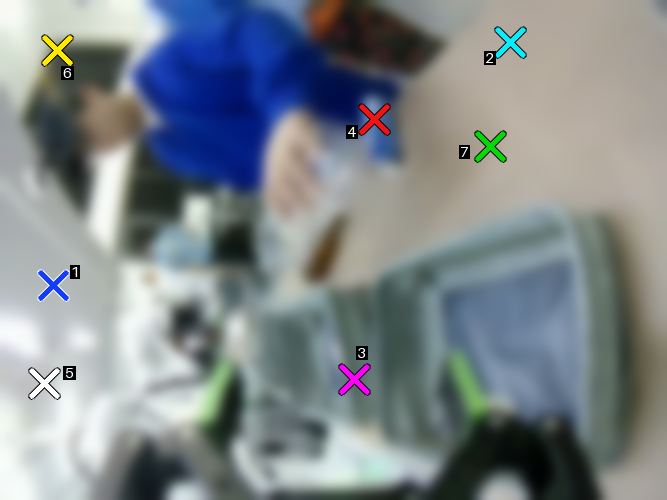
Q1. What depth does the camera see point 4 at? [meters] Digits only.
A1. 0.59

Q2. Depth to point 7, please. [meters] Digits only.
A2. 0.40

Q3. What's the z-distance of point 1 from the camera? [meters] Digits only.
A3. 2.90

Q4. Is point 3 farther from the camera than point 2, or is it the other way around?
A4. point 3

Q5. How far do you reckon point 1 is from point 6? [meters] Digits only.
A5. 3.30

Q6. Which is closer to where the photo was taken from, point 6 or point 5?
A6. point 5

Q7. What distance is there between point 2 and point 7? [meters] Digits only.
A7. 0.13

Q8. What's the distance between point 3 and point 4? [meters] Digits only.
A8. 0.41

